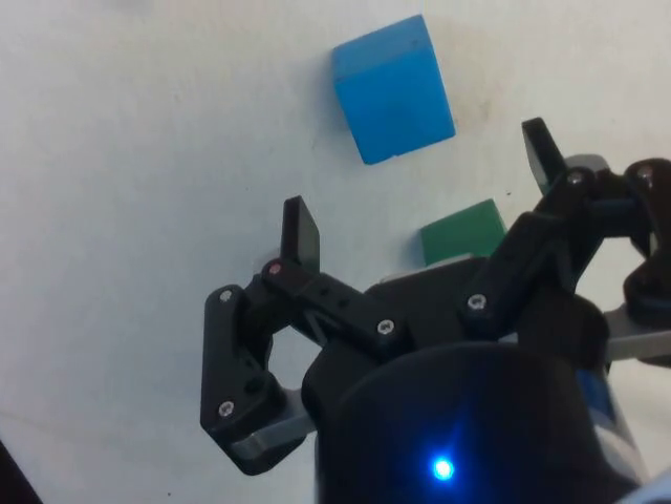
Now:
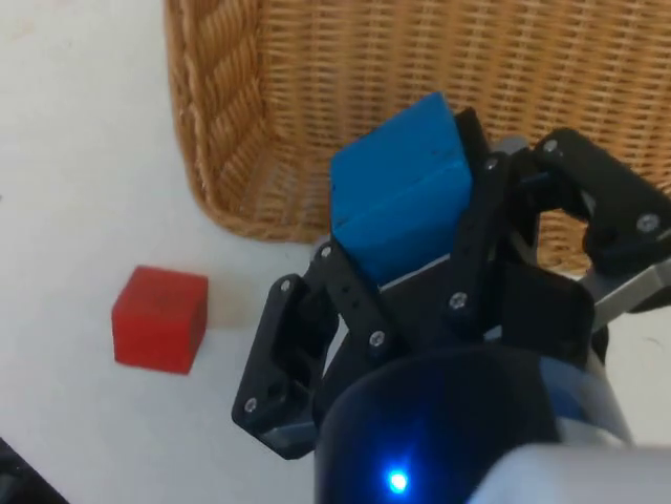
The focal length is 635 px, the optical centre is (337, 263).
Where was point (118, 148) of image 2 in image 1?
out of view
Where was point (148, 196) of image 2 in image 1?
out of view
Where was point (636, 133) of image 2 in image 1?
out of view
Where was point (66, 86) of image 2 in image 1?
out of view
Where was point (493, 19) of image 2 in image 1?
out of view
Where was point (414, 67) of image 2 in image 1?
out of view
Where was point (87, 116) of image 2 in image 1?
out of view
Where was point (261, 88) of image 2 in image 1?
out of view
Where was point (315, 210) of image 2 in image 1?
out of view
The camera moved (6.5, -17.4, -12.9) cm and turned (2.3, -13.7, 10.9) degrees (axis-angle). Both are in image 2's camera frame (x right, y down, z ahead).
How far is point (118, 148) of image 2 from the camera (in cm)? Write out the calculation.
Match in image 1: out of view, so can't triangulate
Estimated depth ≈ 39.5 cm
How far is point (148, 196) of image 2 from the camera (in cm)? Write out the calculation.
Match in image 1: out of view, so can't triangulate
Estimated depth ≈ 41.2 cm
